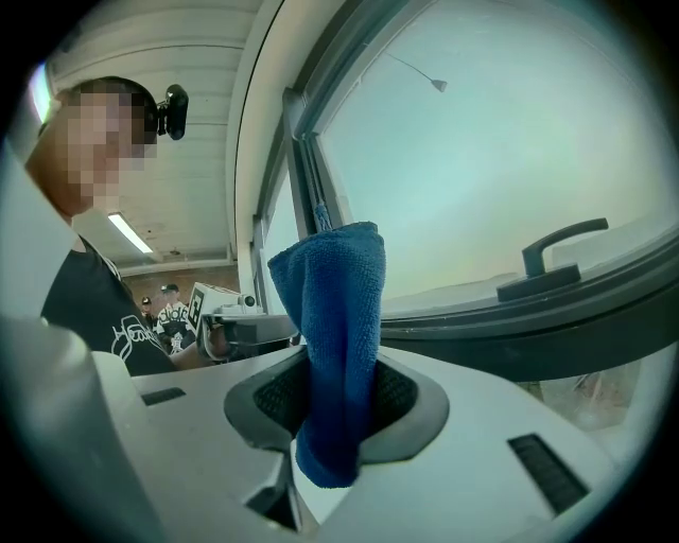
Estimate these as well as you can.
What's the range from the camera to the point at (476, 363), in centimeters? 17.5 centimeters.
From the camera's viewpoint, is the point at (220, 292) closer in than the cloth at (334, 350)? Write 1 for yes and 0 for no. 0
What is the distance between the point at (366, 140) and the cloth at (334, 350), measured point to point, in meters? 0.528 meters.
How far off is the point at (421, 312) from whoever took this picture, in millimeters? 295 millimeters.
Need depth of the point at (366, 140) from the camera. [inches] 15.4 inches.
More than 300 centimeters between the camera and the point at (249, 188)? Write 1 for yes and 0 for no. 0
